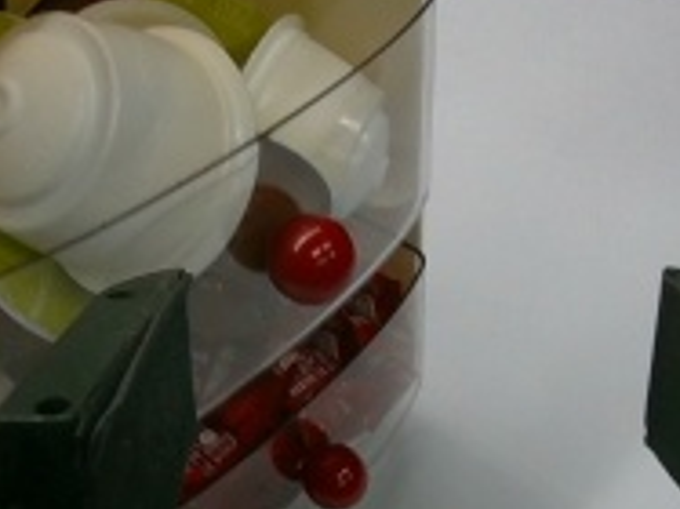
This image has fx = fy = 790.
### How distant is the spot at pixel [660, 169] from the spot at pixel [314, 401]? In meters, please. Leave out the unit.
0.247

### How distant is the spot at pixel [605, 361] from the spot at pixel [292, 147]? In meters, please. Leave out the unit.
0.195

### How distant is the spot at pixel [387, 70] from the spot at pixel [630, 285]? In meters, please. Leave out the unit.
0.199

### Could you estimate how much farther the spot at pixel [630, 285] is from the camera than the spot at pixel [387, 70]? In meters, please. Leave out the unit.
0.158

